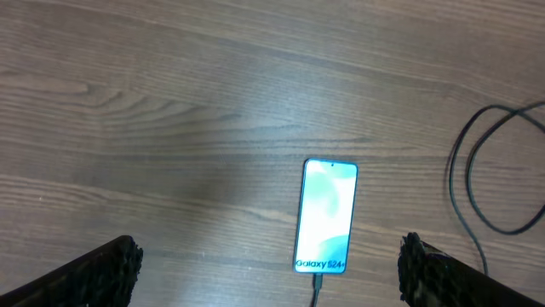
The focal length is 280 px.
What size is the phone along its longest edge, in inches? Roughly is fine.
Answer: approx. 6 inches
